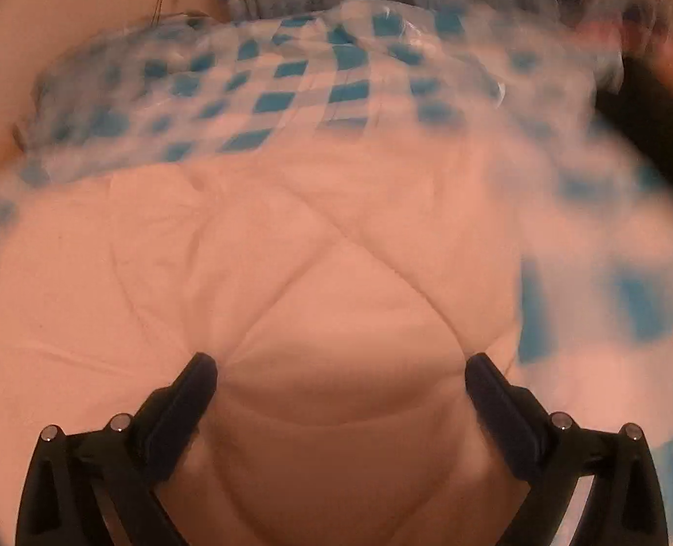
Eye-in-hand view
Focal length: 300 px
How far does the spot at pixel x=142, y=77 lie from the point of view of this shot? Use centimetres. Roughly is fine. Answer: 45 cm
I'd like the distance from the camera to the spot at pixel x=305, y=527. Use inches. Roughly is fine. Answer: 3 in
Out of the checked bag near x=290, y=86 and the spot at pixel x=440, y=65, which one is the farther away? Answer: The checked bag near x=290, y=86
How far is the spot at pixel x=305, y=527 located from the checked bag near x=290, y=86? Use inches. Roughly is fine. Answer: 20 in
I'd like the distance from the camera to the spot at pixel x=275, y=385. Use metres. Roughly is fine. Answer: 0.11 m
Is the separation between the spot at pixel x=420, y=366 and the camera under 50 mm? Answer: No
